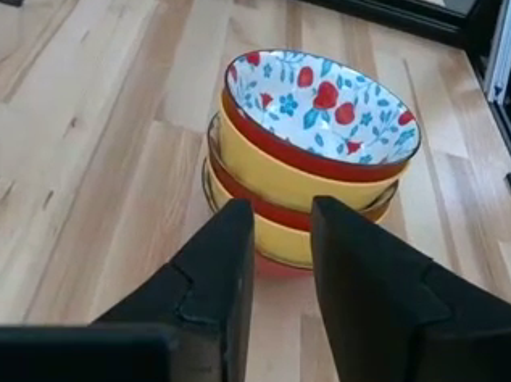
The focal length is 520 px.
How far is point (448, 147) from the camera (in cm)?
52.7
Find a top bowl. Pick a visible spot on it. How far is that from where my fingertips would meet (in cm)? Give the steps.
Where the fingertips would meet: at (287, 223), depth: about 11.0 cm
Top bowl: at (308, 108), depth: about 36.2 cm
Forward = object depth - fingertip depth = 36.2 - 11.0 = 25.2 cm
Right of the fingertips: about 3.8 cm
Down from the fingertips: about -3.5 cm
Straight-line distance = sqrt(forward^2 + right^2 + down^2) = sqrt(25.2^2 + 3.8^2 + (-3.5)^2) = 25.7 cm
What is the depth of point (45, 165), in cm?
37.4
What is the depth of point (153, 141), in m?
0.42
